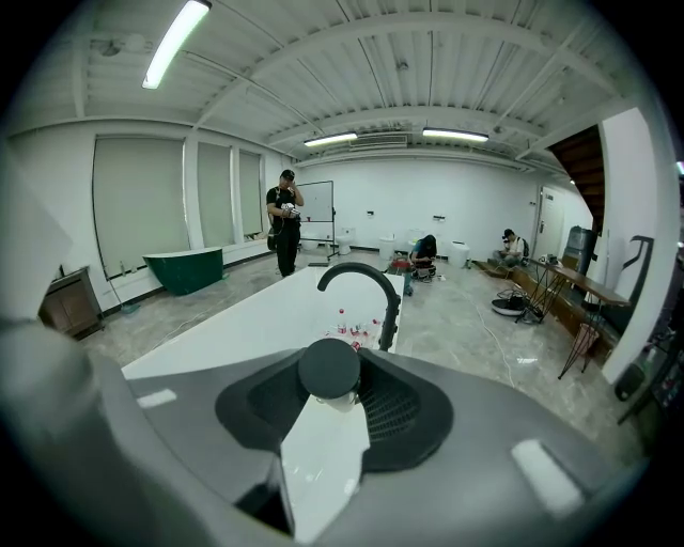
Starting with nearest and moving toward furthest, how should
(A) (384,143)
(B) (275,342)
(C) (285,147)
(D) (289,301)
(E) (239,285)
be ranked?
(B) (275,342), (D) (289,301), (E) (239,285), (A) (384,143), (C) (285,147)

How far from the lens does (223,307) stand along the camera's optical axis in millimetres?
1777

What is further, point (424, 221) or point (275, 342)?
point (424, 221)

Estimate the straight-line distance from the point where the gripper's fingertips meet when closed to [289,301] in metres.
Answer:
1.029

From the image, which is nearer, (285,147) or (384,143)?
(384,143)

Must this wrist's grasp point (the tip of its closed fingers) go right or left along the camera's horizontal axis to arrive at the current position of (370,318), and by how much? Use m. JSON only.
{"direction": "right", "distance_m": 0.227}

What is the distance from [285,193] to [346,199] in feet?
9.158

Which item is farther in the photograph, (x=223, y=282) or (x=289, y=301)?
(x=223, y=282)

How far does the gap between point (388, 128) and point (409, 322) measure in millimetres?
3842

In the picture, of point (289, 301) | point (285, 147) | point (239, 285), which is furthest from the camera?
point (285, 147)

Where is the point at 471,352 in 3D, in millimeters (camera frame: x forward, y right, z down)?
(1077, 1131, 705)

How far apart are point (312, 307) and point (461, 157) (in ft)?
15.075

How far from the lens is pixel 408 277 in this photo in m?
2.067

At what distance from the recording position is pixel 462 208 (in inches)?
133.38

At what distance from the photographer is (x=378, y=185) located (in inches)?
159.31

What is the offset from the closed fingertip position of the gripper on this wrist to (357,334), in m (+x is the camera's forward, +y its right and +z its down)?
(1.035, 0.136, 0.426)

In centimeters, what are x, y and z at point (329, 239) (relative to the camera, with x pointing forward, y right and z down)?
(469.2, -30.1, -88.4)

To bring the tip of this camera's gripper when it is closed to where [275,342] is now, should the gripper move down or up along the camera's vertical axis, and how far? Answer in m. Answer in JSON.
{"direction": "down", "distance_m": 0.396}

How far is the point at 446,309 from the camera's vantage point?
1.735 metres

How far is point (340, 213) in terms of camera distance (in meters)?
4.721

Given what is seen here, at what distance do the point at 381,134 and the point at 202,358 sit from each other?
4.158 m

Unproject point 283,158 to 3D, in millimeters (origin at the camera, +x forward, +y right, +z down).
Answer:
(4089, -1652, -3280)

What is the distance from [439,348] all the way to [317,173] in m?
5.226

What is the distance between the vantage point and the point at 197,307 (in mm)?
1701

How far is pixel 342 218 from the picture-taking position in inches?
187.19

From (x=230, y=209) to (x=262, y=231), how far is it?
3.797ft

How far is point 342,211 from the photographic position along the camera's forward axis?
4678 mm
